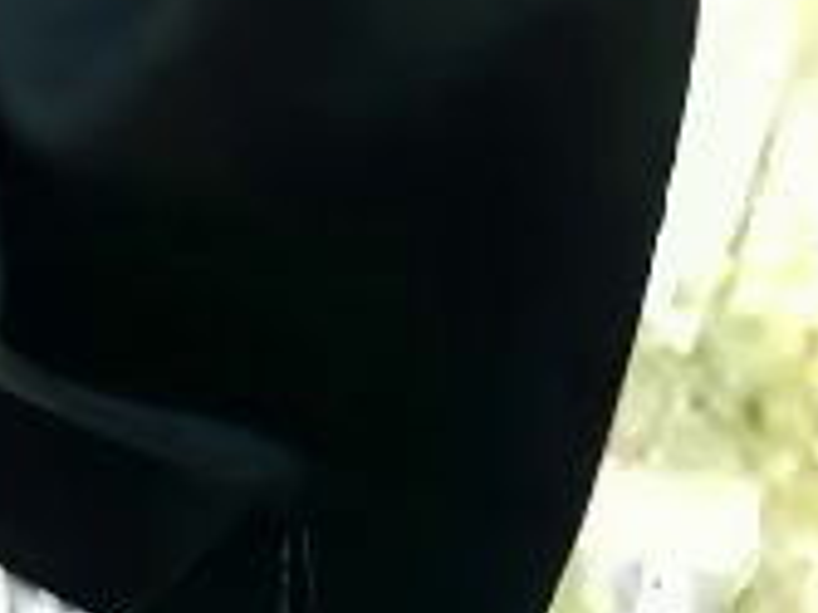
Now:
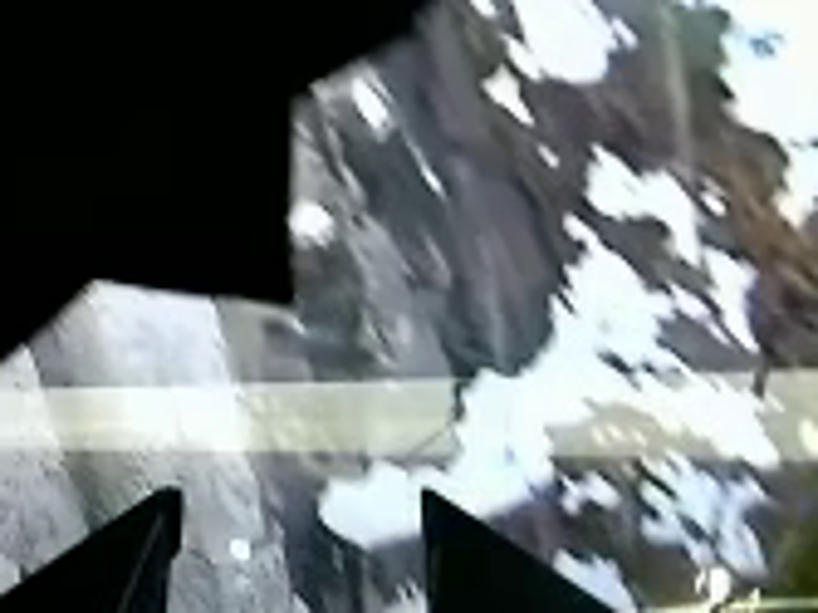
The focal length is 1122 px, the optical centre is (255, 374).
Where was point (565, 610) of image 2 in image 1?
on the gripper
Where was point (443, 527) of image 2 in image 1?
on the gripper
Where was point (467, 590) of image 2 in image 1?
on the gripper
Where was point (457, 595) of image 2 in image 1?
on the gripper
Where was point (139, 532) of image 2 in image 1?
on the gripper
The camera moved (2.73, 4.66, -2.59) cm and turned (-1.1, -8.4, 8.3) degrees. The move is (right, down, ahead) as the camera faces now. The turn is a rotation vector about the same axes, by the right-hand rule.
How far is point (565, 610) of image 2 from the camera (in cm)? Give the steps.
Same point in image 1: it moves with the camera, so can't triangulate
Estimated depth: about 14.8 cm
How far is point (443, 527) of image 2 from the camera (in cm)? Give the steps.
Same point in image 1: it moves with the camera, so can't triangulate
Estimated depth: about 18.0 cm
